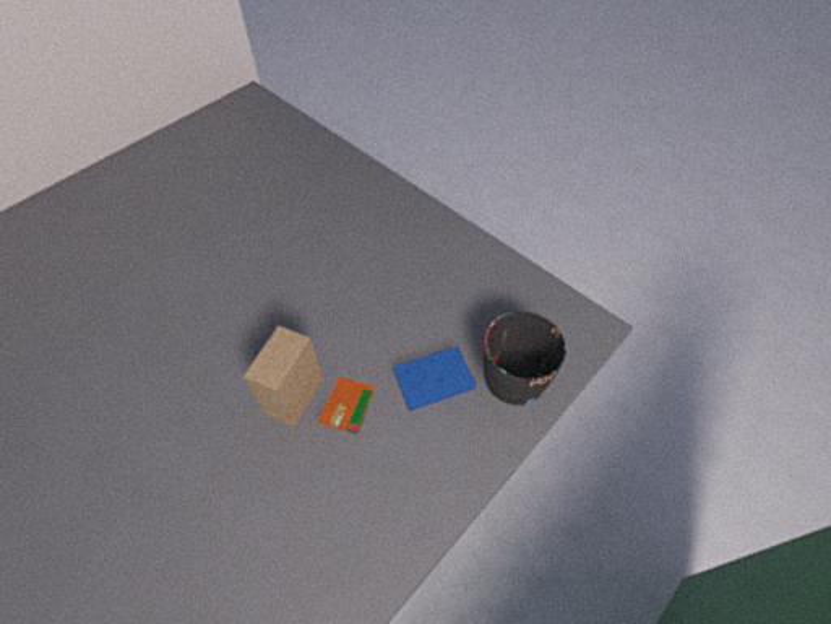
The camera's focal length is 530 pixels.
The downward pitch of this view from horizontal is 56 deg.
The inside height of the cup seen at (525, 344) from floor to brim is 83 mm.
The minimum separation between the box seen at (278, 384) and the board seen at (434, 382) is 94 mm.
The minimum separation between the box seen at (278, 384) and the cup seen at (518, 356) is 208 mm.
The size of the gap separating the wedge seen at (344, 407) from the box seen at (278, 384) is 19 mm.
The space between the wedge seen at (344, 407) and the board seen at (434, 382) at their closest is 28 mm.
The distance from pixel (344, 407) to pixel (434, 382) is 119 mm.
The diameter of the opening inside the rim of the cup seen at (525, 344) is 95 mm.
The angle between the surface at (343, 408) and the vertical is 81 deg.
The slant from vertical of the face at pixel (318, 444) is 90 deg.
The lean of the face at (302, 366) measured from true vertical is 1 deg.
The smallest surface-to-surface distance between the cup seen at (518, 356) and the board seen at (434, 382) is 13 mm.
